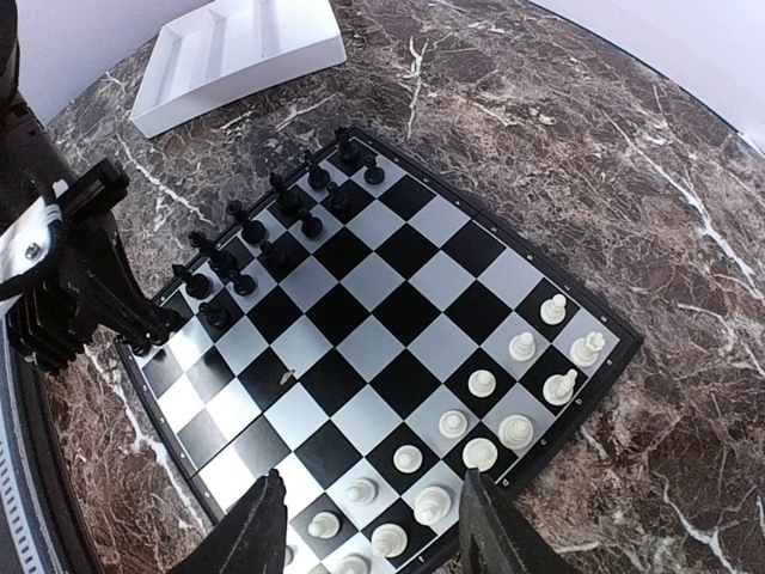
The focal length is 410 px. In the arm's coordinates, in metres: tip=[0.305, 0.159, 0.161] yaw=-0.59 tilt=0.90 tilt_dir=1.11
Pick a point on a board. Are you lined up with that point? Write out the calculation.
Board: pixel (338, 367)
Where the gripper would land if lowered vertically: (413, 481)
Error right in the image: about -0.044 m
Error up in the image: about 0.069 m
Image right, in the arm's axes = (cos(yaw), sin(yaw)) = (cos(-0.59), sin(-0.59)) = (0.831, -0.556)
Image up, in the arm's axes = (-sin(yaw), cos(yaw)) = (0.556, 0.831)
Move = error right * image right + error up * image up = -0.044 * (0.831, -0.556) + 0.069 * (0.556, 0.831) = (0.002, 0.082) m
Goal = tip + move = (0.305, 0.159) + (0.002, 0.082) = (0.307, 0.241) m
Length of the move = sqrt(0.002^2 + 0.082^2) = 0.082 m
Lined up (within 0.02 m)? 0.082 >= 0.02, so no
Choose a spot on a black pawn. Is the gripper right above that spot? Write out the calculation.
Black pawn: pixel (375, 173)
Where the gripper would land if lowered vertically: (413, 481)
Error right in the image: about -0.018 m
Error up in the image: about 0.213 m
Image right, in the arm's axes = (cos(yaw), sin(yaw)) = (cos(-0.59), sin(-0.59)) = (0.831, -0.556)
Image up, in the arm's axes = (-sin(yaw), cos(yaw)) = (0.556, 0.831)
Move = error right * image right + error up * image up = -0.018 * (0.831, -0.556) + 0.213 * (0.556, 0.831) = (0.103, 0.187) m
Goal = tip + move = (0.305, 0.159) + (0.103, 0.187) = (0.408, 0.346) m
Length of the move = sqrt(0.103^2 + 0.187^2) = 0.213 m
Lined up (within 0.02 m)? 0.213 >= 0.02, so no
